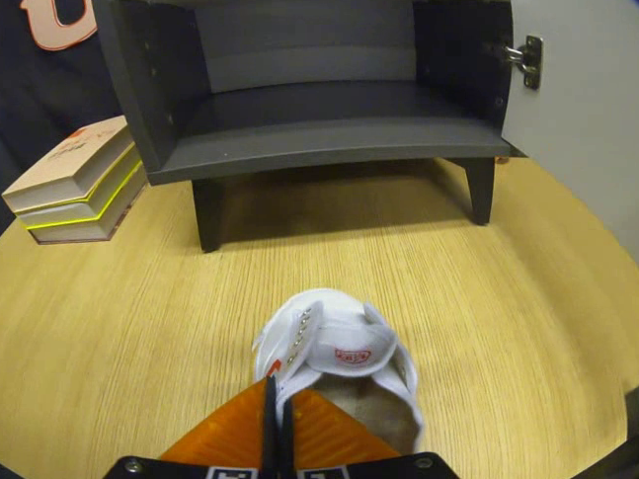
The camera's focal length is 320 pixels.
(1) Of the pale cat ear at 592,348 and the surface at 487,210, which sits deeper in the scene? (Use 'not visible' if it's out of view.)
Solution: not visible
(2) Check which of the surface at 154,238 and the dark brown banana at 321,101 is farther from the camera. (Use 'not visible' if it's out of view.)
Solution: not visible
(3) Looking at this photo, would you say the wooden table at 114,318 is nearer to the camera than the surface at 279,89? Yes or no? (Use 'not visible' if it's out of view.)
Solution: yes
